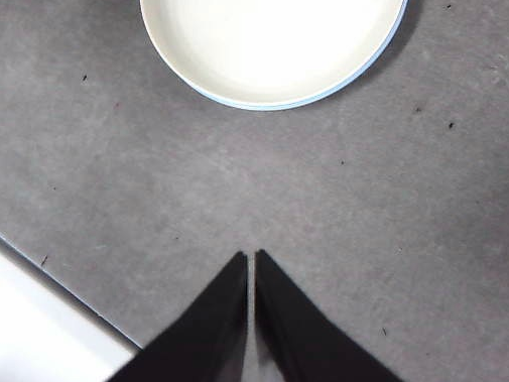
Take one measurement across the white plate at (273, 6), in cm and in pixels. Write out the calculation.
Real size ≈ 20.3 cm
Opposite edges: (142, 13), (403, 13)
Apparent size = 403 - 142 = 261 px
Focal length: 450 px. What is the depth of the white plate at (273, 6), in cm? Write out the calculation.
Depth = focal length · real size / apparent size = 450 · 20.3 / 261 = 35.0 cm
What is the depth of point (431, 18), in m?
0.338
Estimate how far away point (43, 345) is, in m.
0.354
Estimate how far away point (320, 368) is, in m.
0.070
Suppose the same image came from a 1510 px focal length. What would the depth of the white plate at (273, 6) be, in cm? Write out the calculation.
Depth = focal length · real size / apparent size = 1510 · 20.3 / 261 = 117.4 cm
